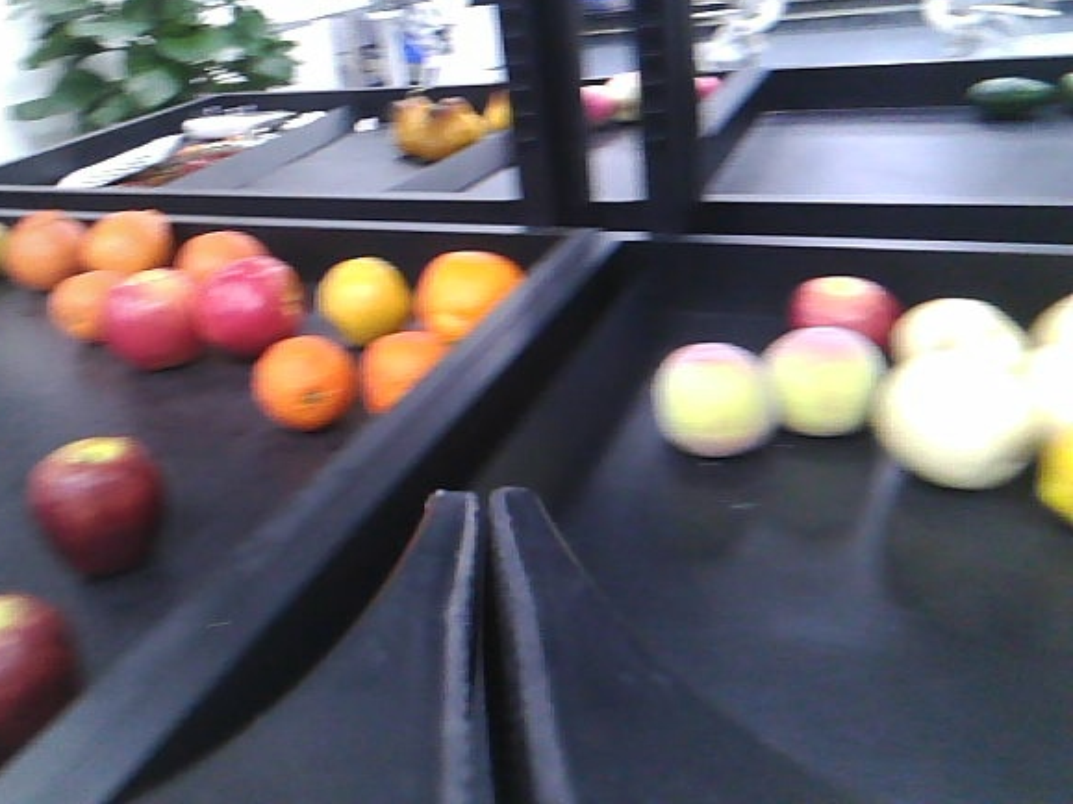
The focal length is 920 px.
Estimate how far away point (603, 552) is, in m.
0.553
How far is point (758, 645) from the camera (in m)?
0.471
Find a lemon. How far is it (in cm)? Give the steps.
Position in the image: (362, 295)
Opposite edges: (333, 327), (396, 269)
Size in pixels = √((396 - 333)² + (327 - 269)²) = 86 px
True size ≈ 7.9 cm
Distance = focal length × true size / size in pixels = 920 × 7.9 / 86 = 84.5 cm
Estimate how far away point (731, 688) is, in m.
0.449
